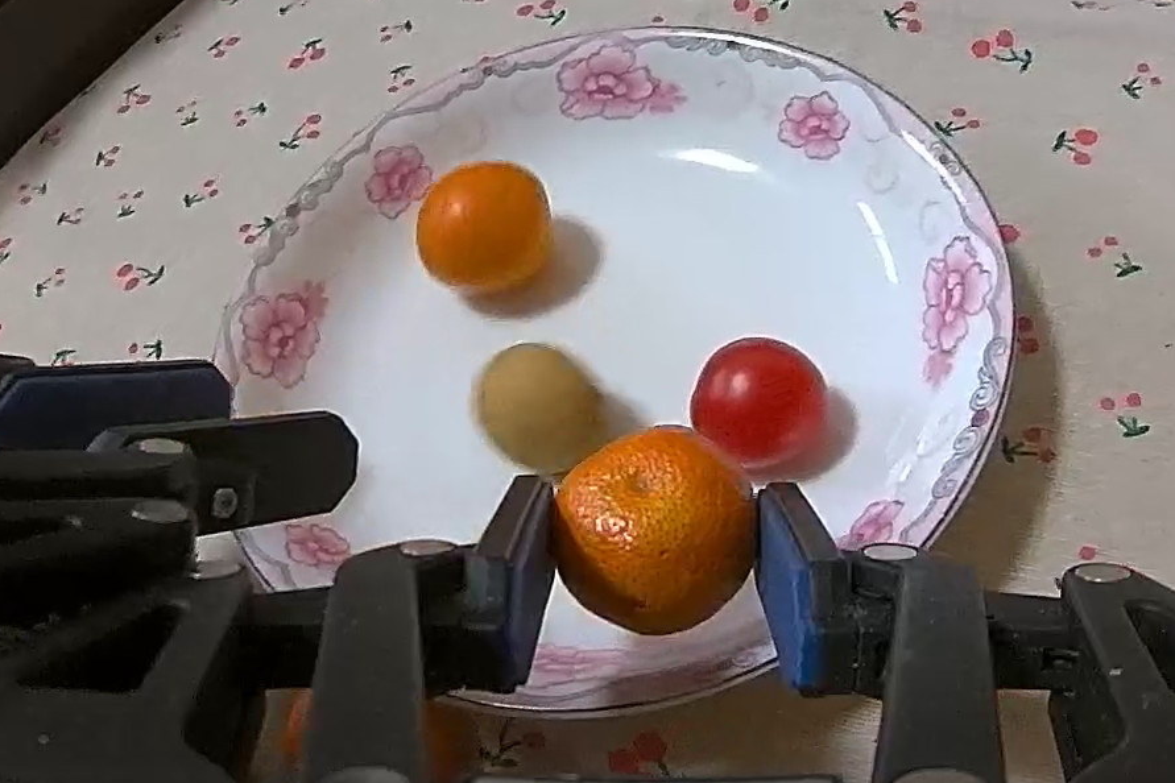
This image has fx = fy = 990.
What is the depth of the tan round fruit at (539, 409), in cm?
22.3
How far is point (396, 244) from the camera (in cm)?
26.3
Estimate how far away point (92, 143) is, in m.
0.343
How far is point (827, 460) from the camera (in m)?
0.208
